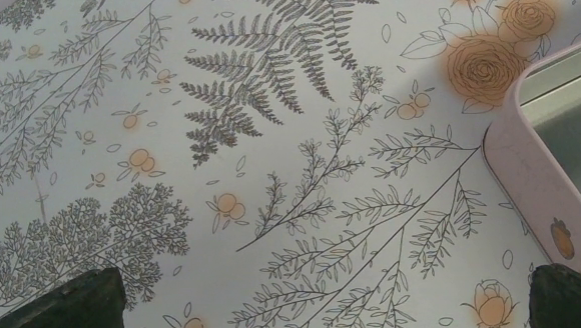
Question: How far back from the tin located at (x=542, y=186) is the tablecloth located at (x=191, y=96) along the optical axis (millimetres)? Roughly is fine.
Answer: It's 91 mm farther away.

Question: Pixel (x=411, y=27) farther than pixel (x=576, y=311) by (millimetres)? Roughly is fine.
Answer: That's about 160 mm.

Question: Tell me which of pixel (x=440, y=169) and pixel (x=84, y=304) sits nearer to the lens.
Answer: Looks like pixel (x=84, y=304).

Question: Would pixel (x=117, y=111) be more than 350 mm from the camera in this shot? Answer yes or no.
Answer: No

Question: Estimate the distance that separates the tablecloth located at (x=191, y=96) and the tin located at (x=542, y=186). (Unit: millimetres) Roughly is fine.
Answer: Around 185 mm.

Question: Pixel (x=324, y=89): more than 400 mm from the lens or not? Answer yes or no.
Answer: No

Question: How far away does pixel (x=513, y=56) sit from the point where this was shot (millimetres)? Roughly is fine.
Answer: Roughly 220 mm from the viewpoint.

